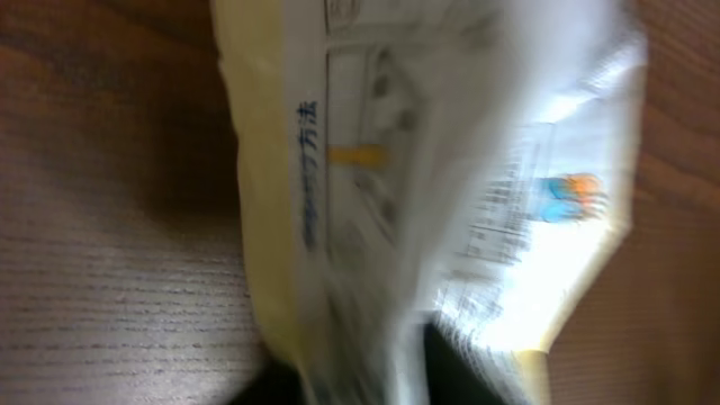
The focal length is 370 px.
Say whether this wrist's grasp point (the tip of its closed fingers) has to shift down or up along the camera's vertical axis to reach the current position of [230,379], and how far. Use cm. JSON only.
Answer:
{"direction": "down", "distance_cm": 3.1}

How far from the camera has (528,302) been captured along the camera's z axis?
19.3 centimetres

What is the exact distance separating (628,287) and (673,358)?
0.088m

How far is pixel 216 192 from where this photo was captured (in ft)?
0.398

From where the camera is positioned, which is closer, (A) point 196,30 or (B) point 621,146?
(A) point 196,30

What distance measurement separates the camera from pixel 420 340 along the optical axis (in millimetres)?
75

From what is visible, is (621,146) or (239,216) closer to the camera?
(239,216)

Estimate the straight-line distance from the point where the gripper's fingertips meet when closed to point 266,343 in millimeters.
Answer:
58

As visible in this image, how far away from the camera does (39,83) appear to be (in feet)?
0.325

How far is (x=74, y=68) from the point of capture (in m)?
0.101

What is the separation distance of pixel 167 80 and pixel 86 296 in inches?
2.79

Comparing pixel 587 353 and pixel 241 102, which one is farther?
pixel 587 353

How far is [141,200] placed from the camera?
0.113 m

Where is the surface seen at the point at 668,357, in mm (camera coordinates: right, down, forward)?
(212, 107, 251)

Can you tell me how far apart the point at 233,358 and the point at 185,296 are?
0.098ft

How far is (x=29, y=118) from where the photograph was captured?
99mm

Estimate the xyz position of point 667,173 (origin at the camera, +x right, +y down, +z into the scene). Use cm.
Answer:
(18.2, -1.8, 21.7)

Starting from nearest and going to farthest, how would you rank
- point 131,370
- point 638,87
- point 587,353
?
1. point 131,370
2. point 638,87
3. point 587,353

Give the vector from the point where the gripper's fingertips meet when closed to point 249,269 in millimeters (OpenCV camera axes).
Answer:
(-40, -10, 35)

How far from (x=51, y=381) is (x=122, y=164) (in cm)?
7.1

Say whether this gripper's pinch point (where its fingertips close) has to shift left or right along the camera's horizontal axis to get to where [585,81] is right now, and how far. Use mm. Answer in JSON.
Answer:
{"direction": "right", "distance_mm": 112}

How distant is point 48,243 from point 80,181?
0.020 metres

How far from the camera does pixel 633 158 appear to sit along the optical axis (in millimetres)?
202

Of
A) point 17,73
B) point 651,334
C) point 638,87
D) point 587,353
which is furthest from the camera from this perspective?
point 651,334

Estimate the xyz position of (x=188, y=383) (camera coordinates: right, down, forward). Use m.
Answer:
(-0.062, 0.064, 0.128)

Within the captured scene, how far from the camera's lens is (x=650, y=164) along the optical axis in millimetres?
208

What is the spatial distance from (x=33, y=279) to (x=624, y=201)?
26.5 cm
